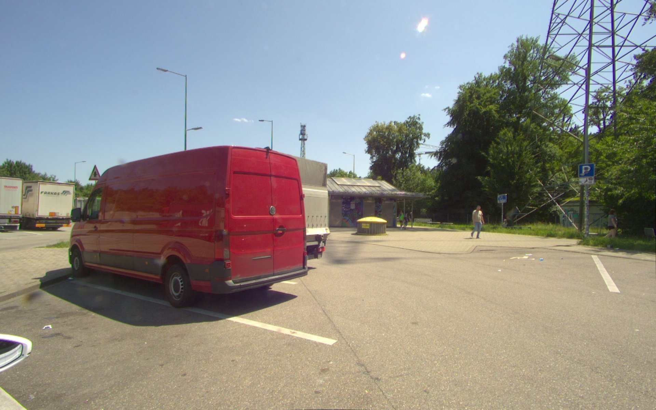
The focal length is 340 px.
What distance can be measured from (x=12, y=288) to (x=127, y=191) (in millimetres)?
2682

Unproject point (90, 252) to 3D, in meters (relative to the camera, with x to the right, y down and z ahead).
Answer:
(-5.35, 0.88, 7.54)

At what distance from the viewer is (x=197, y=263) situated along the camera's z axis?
16.7 ft

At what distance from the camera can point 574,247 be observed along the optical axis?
48.9 feet

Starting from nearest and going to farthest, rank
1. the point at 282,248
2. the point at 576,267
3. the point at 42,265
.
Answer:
1. the point at 282,248
2. the point at 42,265
3. the point at 576,267

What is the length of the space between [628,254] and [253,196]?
14.3 m

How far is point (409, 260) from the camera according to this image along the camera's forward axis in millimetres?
10851

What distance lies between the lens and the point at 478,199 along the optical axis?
4857 centimetres

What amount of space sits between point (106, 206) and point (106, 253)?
0.98 metres

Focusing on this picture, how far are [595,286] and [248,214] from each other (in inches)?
280

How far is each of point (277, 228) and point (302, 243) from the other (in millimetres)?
700

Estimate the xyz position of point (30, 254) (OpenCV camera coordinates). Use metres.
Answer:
(-9.80, 1.35, 11.04)

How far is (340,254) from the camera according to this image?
12565mm

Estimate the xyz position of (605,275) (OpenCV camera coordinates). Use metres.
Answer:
(6.76, 1.51, 8.18)

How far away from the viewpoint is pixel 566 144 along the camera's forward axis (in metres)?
51.6

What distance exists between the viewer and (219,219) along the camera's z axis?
4898 millimetres

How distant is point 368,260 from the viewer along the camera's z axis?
1106 centimetres

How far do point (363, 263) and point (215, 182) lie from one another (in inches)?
250

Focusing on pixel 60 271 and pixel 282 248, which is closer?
pixel 282 248

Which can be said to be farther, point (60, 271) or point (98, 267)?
point (60, 271)

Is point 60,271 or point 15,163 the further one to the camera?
point 15,163

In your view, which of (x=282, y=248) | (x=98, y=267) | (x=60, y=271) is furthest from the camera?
(x=60, y=271)

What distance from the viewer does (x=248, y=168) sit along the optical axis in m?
5.20
